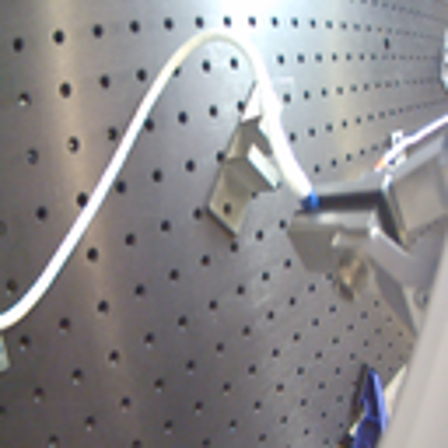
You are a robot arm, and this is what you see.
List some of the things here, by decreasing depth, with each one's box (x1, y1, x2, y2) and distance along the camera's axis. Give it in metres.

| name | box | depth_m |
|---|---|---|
| blue plastic clip | [354, 368, 388, 448] | 0.347 |
| metal bracket | [210, 88, 280, 234] | 0.244 |

